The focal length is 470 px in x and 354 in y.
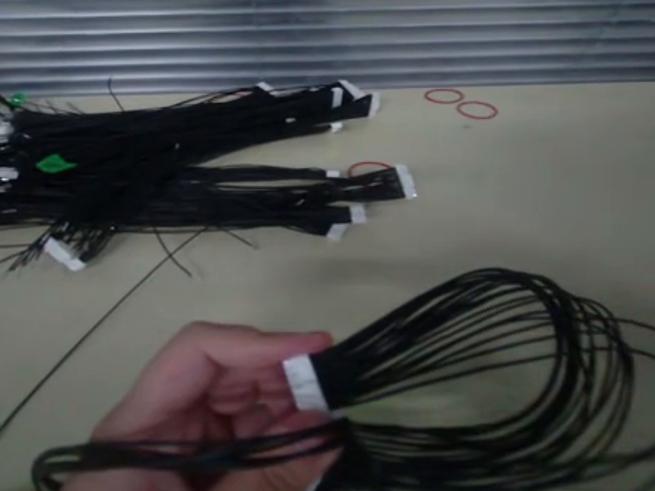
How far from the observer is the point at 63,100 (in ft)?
1.333

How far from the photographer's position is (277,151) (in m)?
0.362

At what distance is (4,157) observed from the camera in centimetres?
31.8

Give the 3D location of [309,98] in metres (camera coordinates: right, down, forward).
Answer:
(-0.015, -0.166, 0.376)

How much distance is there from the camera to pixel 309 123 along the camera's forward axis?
384 millimetres

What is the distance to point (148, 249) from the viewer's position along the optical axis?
0.279m

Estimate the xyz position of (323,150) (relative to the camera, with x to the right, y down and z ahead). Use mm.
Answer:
(-3, -102, 372)

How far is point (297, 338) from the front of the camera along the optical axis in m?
0.163

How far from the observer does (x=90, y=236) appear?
11.01 inches

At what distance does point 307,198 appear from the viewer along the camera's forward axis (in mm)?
317

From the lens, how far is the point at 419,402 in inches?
9.55

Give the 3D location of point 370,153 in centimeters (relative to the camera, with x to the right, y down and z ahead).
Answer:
(3.4, -9.9, 37.4)
